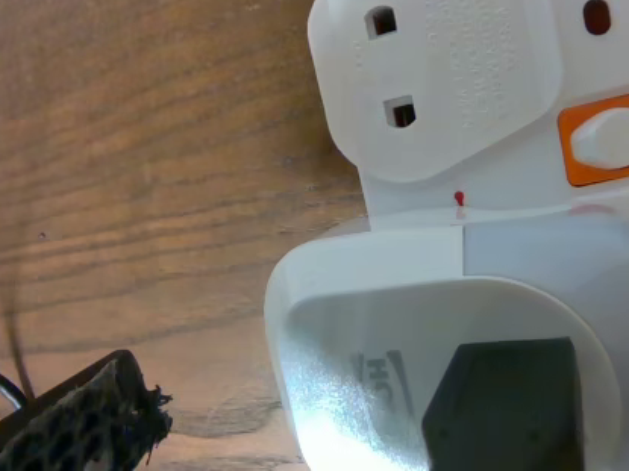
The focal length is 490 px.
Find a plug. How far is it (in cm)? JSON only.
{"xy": [435, 41], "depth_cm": 9.8}
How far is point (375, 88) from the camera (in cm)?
10.3
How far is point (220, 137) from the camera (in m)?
0.152
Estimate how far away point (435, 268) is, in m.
0.076
